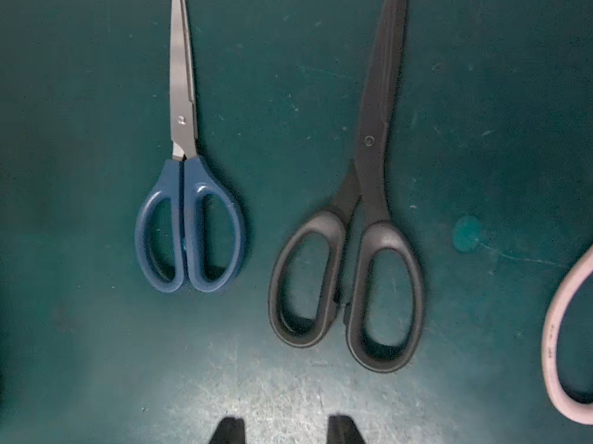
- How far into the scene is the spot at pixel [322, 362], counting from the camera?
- Looks like 20.5 cm.
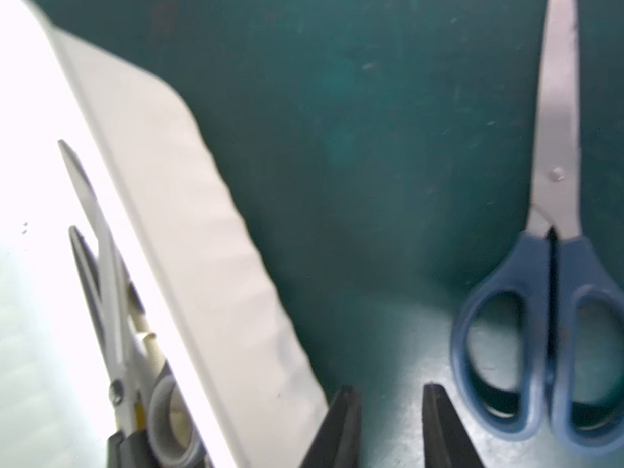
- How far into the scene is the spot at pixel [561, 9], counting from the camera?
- Looks like 10.6 cm.
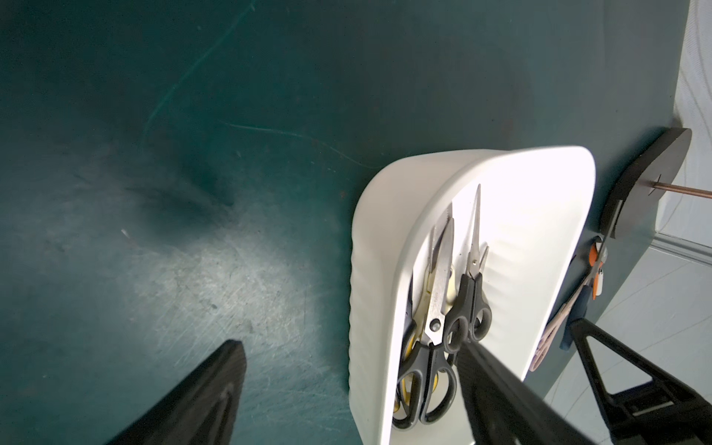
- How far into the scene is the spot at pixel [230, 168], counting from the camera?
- Looks like 11.4 cm.
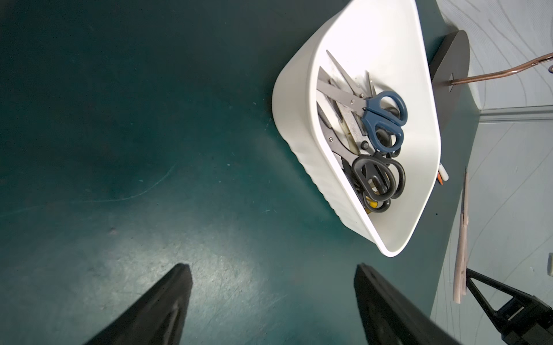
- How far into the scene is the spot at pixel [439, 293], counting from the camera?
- Looks like 57.5 cm.
